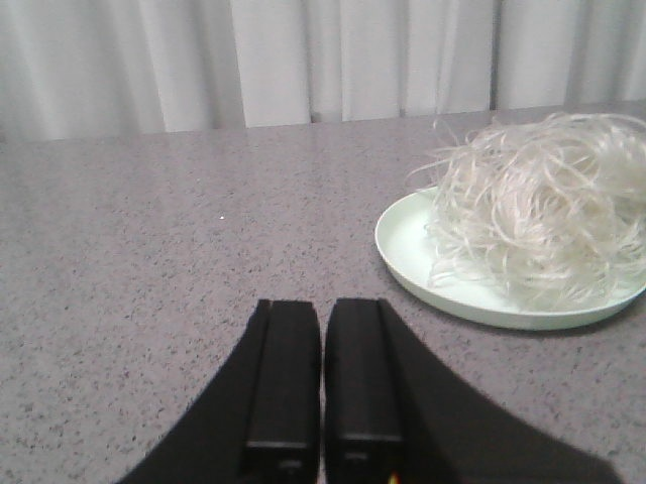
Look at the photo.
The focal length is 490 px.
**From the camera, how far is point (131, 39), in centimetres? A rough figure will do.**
67 cm.

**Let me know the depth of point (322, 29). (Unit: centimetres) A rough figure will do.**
67 cm.

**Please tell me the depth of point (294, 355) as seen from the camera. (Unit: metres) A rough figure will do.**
0.09 m.

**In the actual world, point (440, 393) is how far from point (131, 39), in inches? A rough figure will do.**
28 in.

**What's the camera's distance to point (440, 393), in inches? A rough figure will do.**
3 in.

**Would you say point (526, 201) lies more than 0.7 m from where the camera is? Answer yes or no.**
No.

